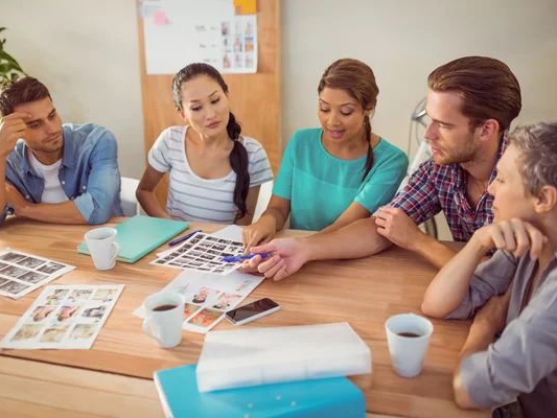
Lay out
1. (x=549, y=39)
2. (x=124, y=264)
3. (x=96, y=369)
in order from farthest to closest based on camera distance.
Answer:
(x=549, y=39), (x=124, y=264), (x=96, y=369)

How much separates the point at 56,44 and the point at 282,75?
151 centimetres

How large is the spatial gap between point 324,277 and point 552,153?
591 millimetres

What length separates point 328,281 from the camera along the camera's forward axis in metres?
1.23

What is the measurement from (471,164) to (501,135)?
0.11 metres

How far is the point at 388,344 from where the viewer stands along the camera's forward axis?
948 mm

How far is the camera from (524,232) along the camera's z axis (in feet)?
2.98

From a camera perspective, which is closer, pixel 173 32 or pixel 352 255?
pixel 352 255

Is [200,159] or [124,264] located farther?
[200,159]

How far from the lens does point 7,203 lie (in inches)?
63.4

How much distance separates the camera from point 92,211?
1.61 metres

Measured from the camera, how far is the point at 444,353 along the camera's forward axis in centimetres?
95

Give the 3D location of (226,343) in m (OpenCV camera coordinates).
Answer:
(-0.10, 0.25, 0.92)

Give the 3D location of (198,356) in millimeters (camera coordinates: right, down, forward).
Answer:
(-155, 284, 938)

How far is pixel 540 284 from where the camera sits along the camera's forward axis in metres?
0.93

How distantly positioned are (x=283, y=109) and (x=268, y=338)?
7.05 ft

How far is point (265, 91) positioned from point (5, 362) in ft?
7.17

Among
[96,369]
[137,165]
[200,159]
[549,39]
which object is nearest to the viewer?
[96,369]

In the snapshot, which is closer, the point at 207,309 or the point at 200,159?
the point at 207,309

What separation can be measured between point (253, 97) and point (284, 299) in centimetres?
193

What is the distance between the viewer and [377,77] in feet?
9.10

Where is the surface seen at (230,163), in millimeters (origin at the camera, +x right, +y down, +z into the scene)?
(-191, -180, 1937)

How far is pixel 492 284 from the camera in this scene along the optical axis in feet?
3.55
